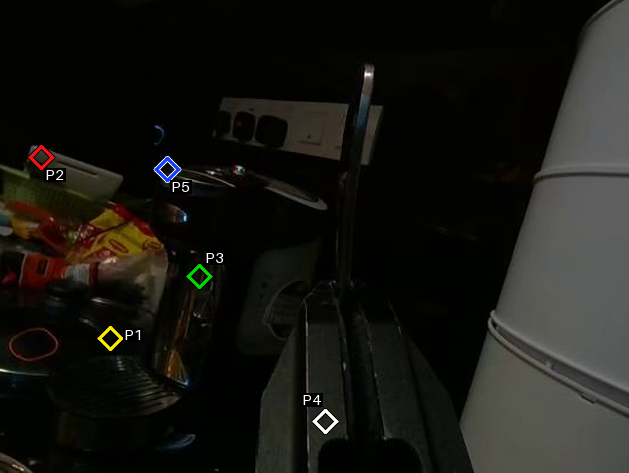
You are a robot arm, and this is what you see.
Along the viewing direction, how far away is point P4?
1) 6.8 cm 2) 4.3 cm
1

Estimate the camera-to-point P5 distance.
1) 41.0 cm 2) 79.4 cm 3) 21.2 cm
1

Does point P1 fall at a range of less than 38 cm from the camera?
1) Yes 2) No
2

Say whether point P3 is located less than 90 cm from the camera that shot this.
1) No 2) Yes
2

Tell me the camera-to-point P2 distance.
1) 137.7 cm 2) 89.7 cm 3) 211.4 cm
2

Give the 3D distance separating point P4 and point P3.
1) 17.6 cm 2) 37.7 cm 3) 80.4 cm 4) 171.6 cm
2

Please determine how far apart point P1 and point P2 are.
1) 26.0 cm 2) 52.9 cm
2

